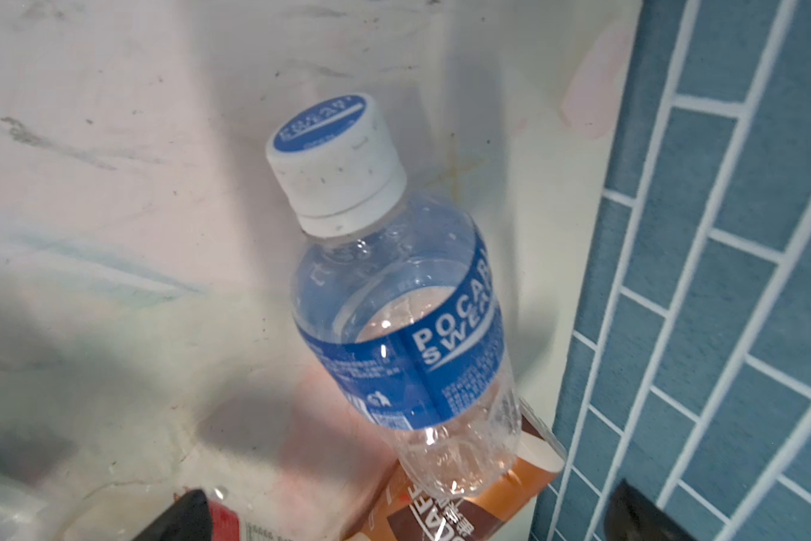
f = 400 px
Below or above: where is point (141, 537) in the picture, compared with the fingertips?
Below
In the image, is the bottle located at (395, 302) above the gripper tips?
Yes
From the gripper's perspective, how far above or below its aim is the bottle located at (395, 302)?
Up: 3.6 centimetres
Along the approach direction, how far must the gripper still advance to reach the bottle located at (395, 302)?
2.6 centimetres
